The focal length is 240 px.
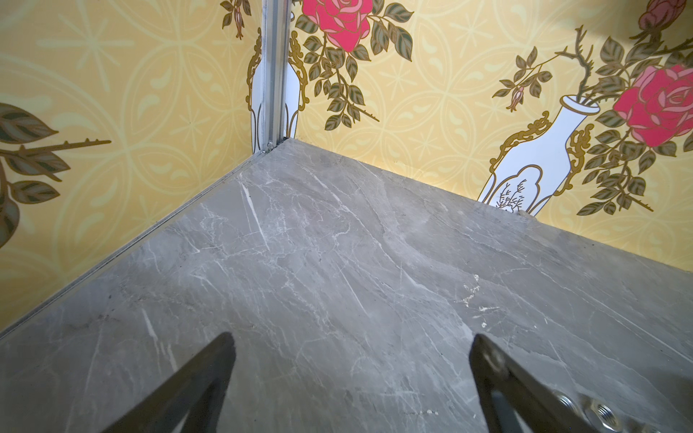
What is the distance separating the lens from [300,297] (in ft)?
0.785

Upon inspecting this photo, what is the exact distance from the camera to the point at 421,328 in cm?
24.3

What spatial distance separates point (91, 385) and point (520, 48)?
2.019ft

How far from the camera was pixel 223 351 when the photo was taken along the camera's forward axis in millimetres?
91

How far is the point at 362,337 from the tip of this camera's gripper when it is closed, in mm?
141

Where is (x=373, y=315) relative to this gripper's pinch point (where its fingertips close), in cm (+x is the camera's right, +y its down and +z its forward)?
(2.6, 4.8, 14.7)

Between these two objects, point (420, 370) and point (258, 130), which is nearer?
point (420, 370)

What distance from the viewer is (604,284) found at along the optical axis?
1.210 feet

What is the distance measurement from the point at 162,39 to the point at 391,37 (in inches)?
13.27

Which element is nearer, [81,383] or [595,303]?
[81,383]

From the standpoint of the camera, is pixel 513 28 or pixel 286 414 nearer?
pixel 286 414

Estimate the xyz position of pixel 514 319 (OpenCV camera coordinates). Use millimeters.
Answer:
(192, 118, 278)

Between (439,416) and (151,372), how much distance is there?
214 millimetres

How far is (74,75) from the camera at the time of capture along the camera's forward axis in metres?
0.200

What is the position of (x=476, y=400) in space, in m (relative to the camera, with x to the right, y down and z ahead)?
(0.108, 0.149, 0.202)

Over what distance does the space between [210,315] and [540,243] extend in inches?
19.82

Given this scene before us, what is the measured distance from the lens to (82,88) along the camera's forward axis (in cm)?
20.8

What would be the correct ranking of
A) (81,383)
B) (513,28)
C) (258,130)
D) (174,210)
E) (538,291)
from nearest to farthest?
(81,383), (538,291), (174,210), (513,28), (258,130)

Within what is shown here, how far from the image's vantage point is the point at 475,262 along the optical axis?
34.2cm

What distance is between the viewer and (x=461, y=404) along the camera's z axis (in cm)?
19.7

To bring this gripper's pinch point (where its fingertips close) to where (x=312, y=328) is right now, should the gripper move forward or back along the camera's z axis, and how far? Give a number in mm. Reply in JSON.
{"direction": "forward", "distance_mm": 123}

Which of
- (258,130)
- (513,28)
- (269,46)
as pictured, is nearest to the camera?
(513,28)

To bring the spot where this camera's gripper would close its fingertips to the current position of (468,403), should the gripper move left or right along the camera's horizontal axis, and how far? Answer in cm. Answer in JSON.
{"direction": "right", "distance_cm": 9.9}

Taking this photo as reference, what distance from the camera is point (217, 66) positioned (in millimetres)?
347

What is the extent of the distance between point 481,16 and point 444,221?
310 millimetres

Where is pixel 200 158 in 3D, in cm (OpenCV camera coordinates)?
(-22.5, -7.4, 36.9)

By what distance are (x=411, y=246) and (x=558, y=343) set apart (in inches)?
7.24
